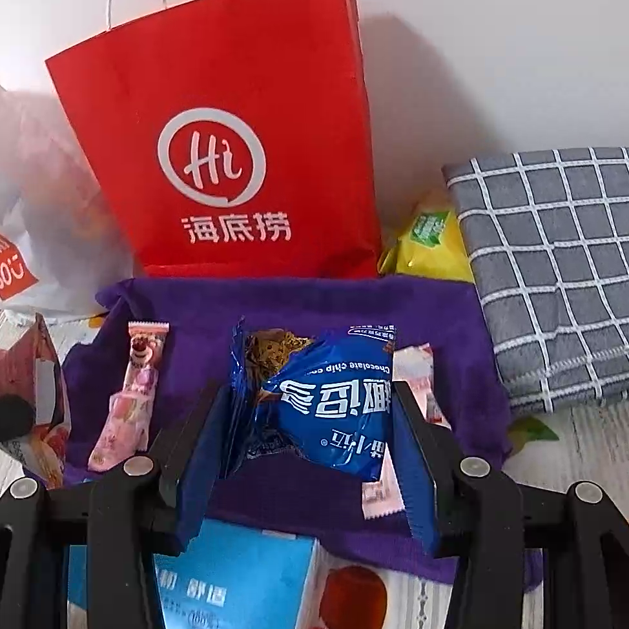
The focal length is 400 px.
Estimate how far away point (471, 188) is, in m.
0.32
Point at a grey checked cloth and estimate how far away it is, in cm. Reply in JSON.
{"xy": [606, 265], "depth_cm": 27.6}
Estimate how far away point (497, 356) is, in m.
0.26
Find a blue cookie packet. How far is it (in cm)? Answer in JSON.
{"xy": [325, 407], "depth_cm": 10.3}
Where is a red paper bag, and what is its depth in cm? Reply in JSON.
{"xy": [218, 116], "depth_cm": 24.6}
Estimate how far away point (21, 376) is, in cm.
13.8
